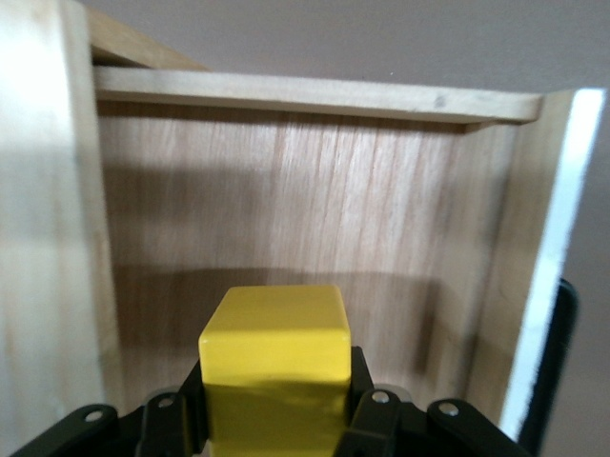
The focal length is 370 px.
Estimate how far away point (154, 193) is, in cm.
19.0
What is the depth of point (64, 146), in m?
0.107
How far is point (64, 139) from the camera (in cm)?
10.7
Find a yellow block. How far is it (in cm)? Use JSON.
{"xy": [274, 361], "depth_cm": 11.9}
